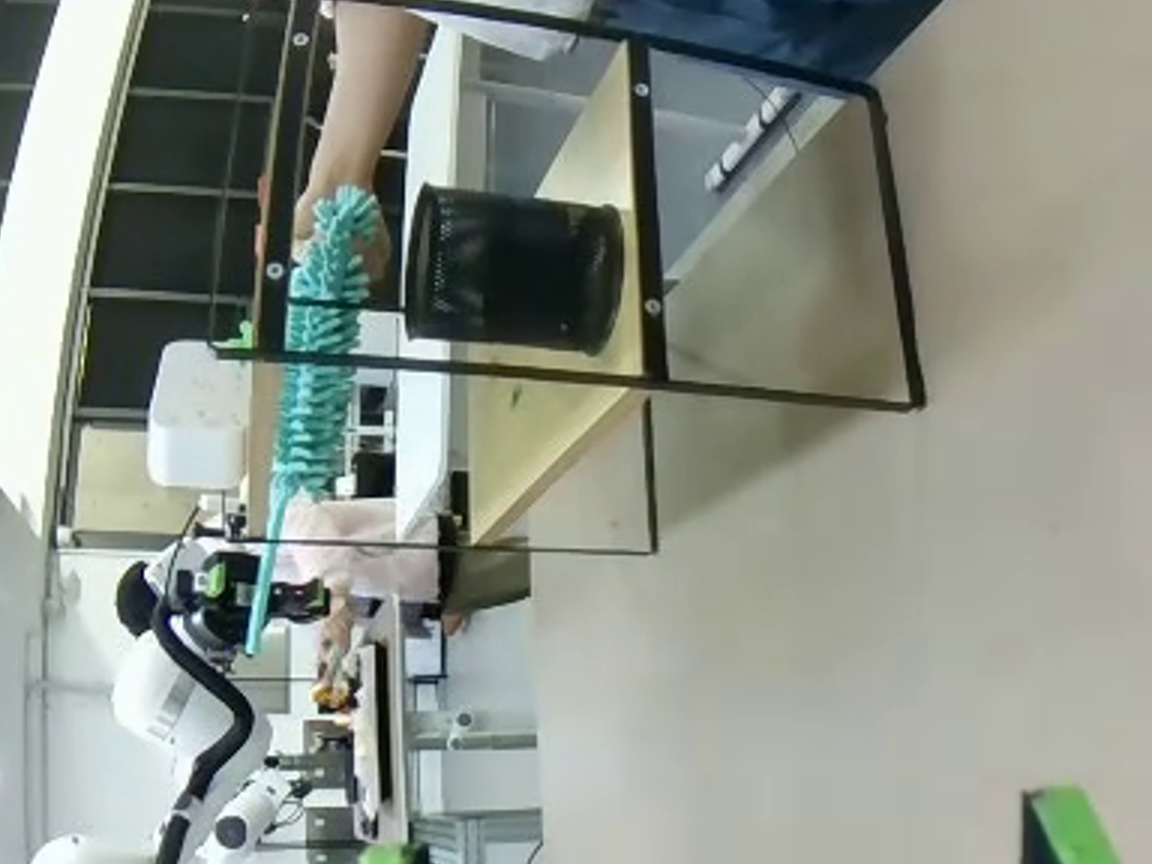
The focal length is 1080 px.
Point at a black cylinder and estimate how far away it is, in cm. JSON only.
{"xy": [502, 268], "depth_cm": 55.3}
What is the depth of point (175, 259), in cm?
514.0
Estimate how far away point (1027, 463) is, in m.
0.492
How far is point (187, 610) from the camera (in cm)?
98.8
